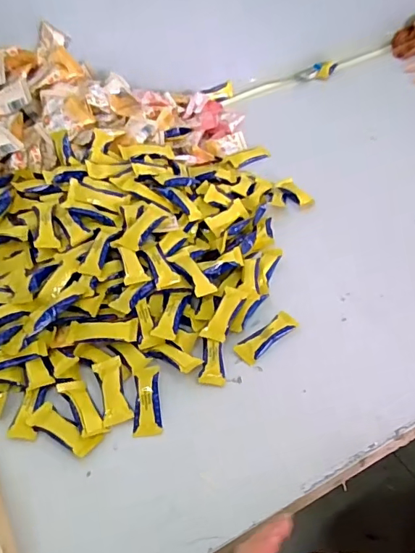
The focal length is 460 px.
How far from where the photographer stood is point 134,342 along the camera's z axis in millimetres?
453

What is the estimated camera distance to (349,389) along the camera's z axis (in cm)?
39.3

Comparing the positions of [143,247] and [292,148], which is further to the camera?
[292,148]

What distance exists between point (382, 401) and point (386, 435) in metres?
0.03

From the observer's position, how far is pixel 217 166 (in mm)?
684

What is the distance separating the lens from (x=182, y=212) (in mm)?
563

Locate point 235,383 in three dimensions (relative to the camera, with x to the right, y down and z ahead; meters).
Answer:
(0.025, 0.100, 0.415)

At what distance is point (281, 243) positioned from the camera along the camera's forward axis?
56.1cm

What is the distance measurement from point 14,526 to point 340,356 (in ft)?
1.01

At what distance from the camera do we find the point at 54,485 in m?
0.37

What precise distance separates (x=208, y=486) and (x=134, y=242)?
26.6cm

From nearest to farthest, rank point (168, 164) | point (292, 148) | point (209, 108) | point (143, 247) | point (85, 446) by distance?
point (85, 446) → point (143, 247) → point (168, 164) → point (292, 148) → point (209, 108)

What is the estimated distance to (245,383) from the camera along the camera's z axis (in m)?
0.41

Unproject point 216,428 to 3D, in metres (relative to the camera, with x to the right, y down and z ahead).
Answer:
(0.007, 0.132, 0.383)

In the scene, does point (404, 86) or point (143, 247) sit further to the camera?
point (404, 86)

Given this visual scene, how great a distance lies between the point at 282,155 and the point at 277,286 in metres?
0.33

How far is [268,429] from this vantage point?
37.6 cm

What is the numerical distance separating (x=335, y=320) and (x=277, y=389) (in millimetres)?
106

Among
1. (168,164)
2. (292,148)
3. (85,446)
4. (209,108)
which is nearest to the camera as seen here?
(85,446)

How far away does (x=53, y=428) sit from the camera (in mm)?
402

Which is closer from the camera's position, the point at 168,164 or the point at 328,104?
the point at 168,164

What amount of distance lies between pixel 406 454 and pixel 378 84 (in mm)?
814

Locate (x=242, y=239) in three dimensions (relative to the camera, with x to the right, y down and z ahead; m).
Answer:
(0.042, -0.041, 0.554)
